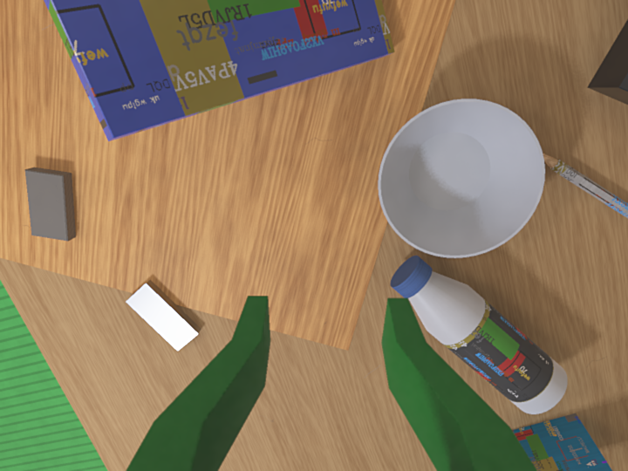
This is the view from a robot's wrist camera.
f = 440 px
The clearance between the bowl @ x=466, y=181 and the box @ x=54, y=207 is 243 millimeters.
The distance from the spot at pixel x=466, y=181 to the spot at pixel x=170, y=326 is 268 millimeters.
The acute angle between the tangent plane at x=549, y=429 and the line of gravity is 0 degrees.
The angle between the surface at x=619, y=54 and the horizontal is 90 degrees.
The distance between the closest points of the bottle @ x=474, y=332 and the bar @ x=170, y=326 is 171 millimeters.
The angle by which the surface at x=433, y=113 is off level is 65 degrees.
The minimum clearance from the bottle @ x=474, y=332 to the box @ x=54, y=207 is 262 millimeters.
